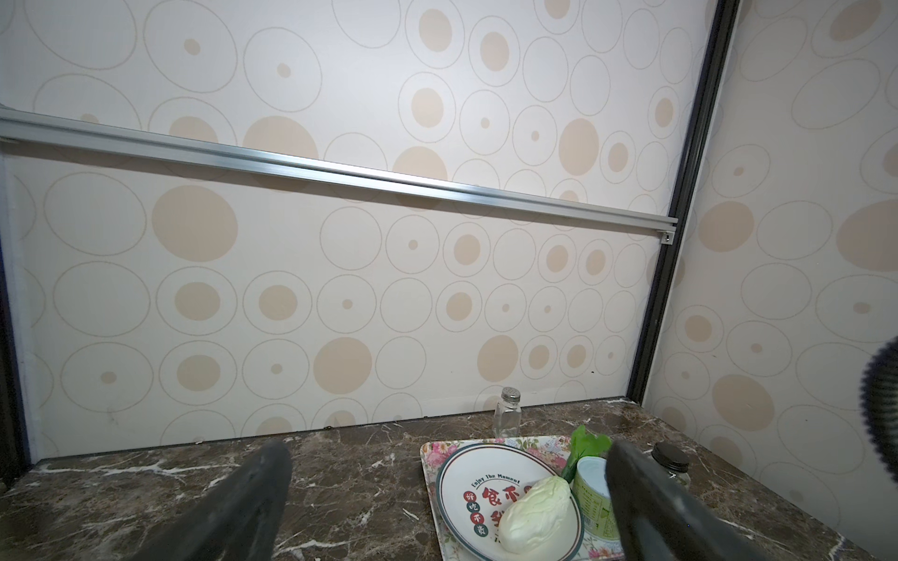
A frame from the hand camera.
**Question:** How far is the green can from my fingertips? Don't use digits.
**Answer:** forty-three centimetres

